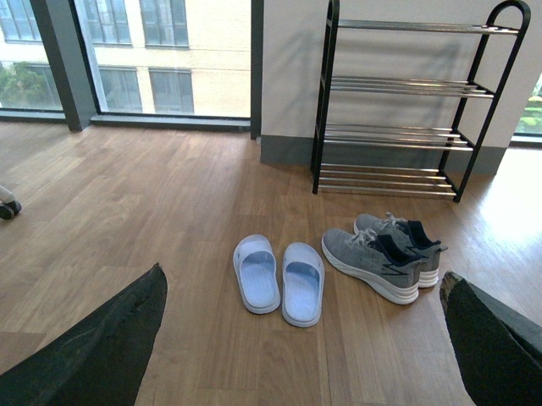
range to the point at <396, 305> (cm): 74.2
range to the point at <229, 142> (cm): 156.3
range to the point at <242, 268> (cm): 79.2
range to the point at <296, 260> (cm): 79.1
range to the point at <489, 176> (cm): 125.9
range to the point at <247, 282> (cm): 75.9
